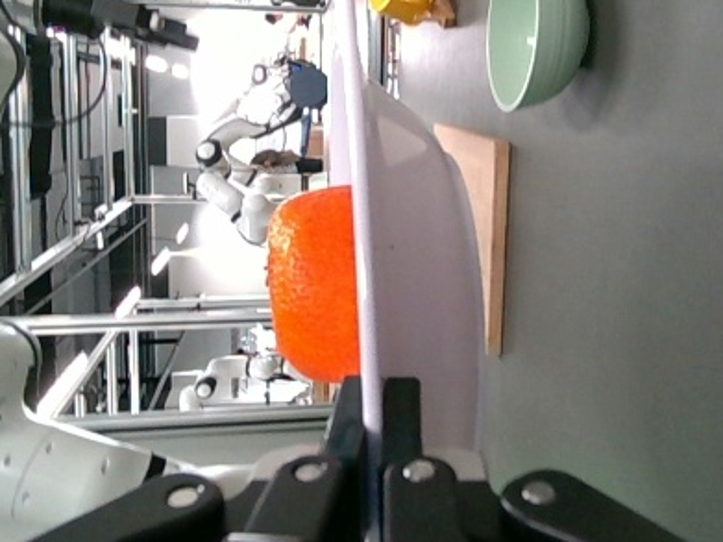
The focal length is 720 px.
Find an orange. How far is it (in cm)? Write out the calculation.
Pixel: (311, 237)
Endpoints: (308, 193), (317, 379)
Size in the image = sqrt((317 - 308)^2 + (379 - 193)^2) = 186 px
Physical size ≈ 5.8 cm
Distance from the camera = focal length * physical size / size in the image = 720 * 5.8 / 186 = 22.5 cm
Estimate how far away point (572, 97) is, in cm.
59.4
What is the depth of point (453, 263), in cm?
17.9
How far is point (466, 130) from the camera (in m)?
0.93
